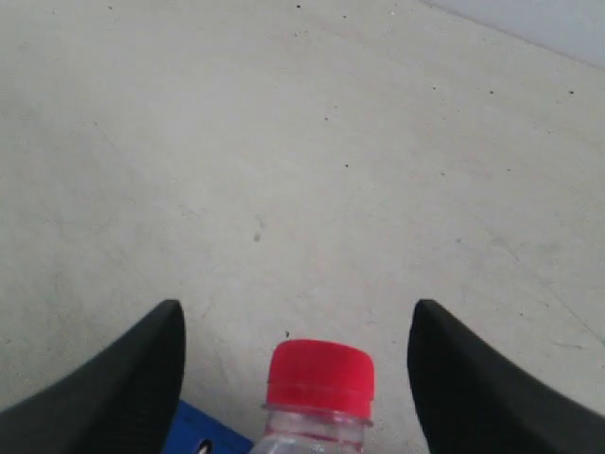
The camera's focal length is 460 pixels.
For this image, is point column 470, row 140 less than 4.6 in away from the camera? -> Nope.
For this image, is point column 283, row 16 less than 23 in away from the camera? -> Yep.
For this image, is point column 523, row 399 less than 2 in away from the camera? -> Nope.
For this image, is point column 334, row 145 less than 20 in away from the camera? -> Yep.
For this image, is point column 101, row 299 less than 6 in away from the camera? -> Nope.
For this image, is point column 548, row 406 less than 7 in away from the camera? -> Yep.
